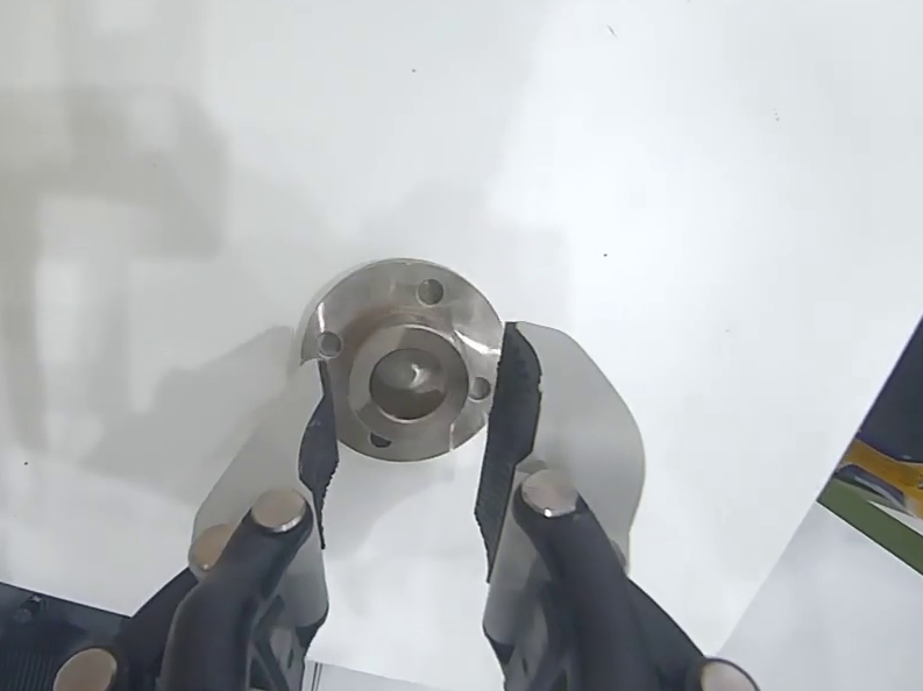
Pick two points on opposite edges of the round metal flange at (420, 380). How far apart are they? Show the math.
Real size: about 5.4 cm
Edge pixels: (365, 265), (453, 449)
Size in pixels = sqrt((453 - 365)^2 + (449 - 265)^2) = 204 px
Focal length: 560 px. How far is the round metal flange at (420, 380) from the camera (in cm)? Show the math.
Distance from the camera = focal length * real size / size in pixels = 560 * 5.4 / 204 = 14.8 cm
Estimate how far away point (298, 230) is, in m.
0.148
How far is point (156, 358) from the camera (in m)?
0.157
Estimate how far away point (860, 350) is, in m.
0.166
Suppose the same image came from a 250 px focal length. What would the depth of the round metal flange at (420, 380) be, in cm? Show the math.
Distance from the camera = focal length * real size / size in pixels = 250 * 5.4 / 204 = 6.6 cm
